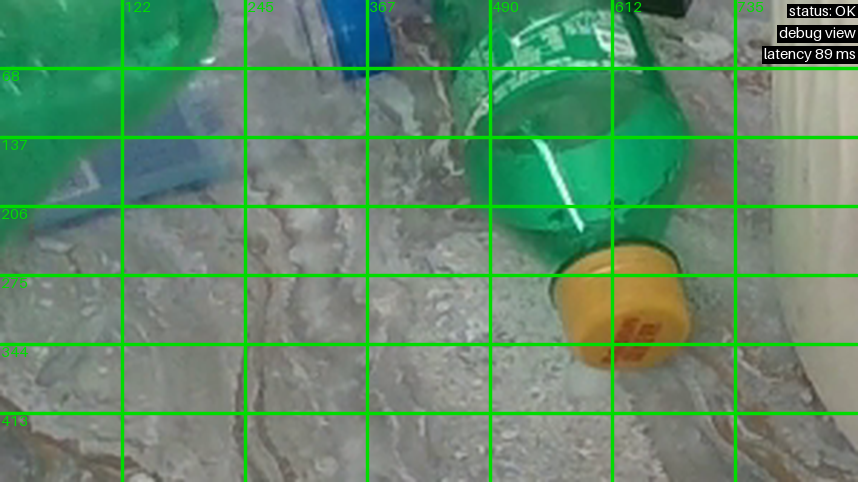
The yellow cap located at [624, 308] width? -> roughly 29 millimetres
